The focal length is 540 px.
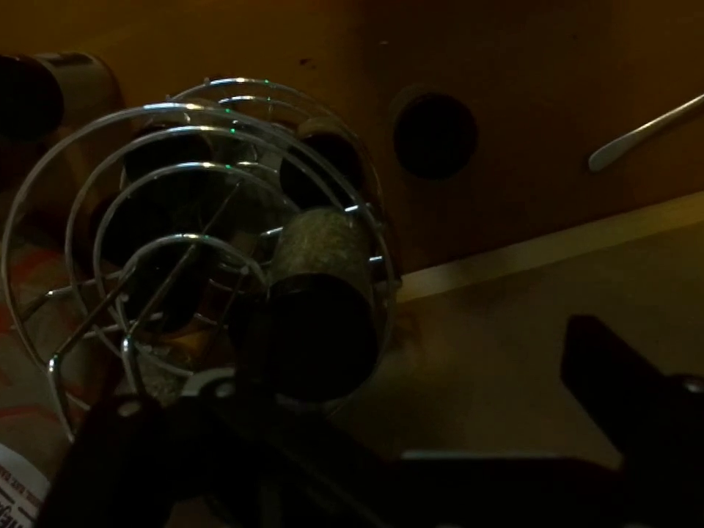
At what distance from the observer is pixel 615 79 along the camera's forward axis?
1.213 feet

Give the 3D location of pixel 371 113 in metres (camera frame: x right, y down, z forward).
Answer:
(0.013, -0.105, 0.378)

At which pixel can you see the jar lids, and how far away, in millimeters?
[322,338], 174 millimeters

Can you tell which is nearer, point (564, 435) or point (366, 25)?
point (564, 435)

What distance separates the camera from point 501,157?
15.36 inches

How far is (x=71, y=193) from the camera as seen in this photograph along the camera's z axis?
15.71 inches

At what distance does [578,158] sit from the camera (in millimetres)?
391

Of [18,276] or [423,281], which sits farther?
[423,281]

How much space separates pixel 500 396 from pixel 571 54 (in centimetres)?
23.2

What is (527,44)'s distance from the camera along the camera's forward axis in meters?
0.360

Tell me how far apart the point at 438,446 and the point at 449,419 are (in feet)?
0.059

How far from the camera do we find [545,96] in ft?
1.226

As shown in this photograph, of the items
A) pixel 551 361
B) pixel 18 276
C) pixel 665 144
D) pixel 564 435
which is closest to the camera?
pixel 564 435

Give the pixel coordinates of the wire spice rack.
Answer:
(199, 238)

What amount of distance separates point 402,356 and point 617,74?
0.774 ft

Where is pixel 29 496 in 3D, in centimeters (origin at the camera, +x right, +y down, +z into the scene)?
(-16.3, 11.7, 26.2)

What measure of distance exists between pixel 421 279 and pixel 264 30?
0.684 ft

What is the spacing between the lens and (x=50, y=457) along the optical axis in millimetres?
281

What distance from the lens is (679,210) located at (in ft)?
1.263
